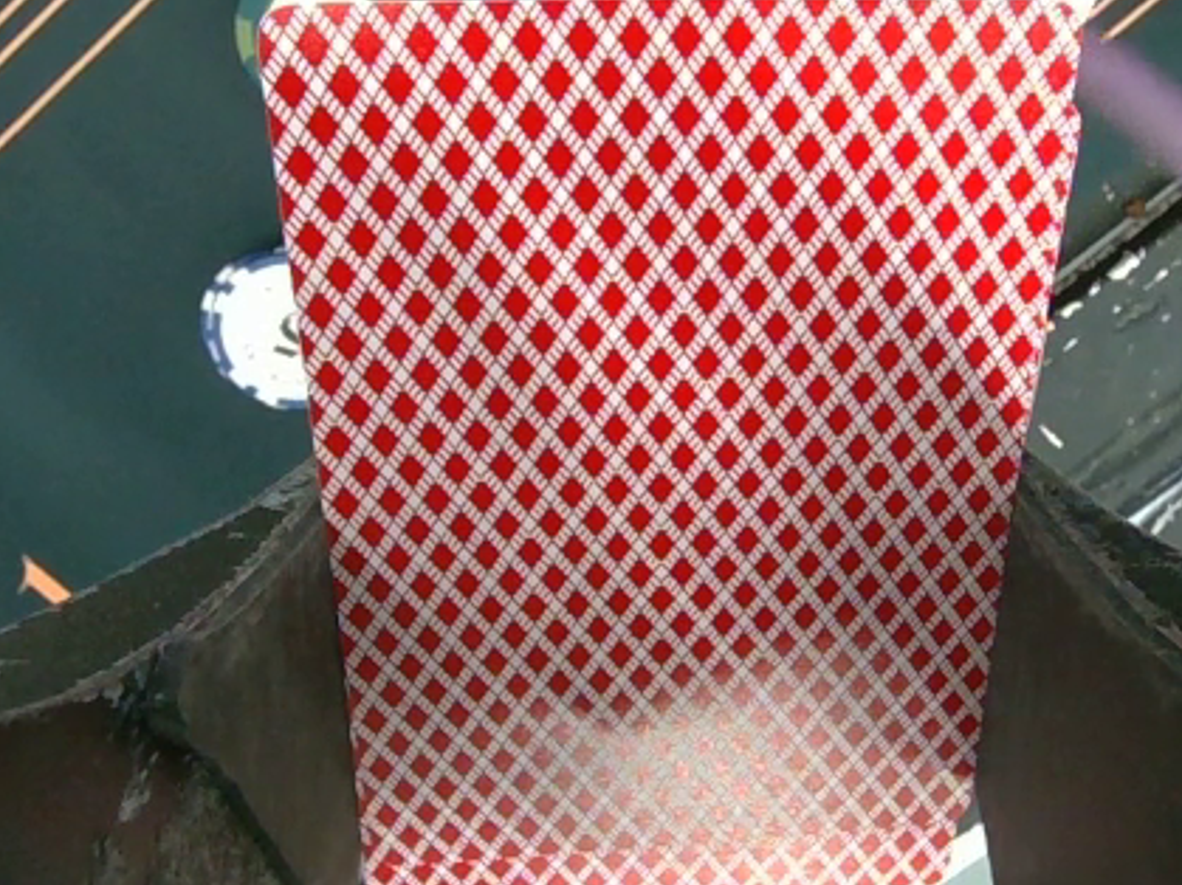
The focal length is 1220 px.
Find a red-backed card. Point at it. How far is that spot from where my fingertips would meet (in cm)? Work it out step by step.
Where the fingertips would meet: at (682, 442), depth: about 14.9 cm
Red-backed card: at (675, 218), depth: about 9.9 cm
Forward = object depth - fingertip depth = 9.9 - 14.9 = -5.0 cm
Right of the fingertips: about 0.0 cm
Down from the fingertips: about -2.4 cm
Distance = sqrt(forward^2 + right^2 + down^2) = sqrt((-5.0)^2 + 0.0^2 + (-2.4)^2) = 5.5 cm
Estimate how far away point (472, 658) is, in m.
0.11
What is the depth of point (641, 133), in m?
0.10
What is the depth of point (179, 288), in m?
0.31
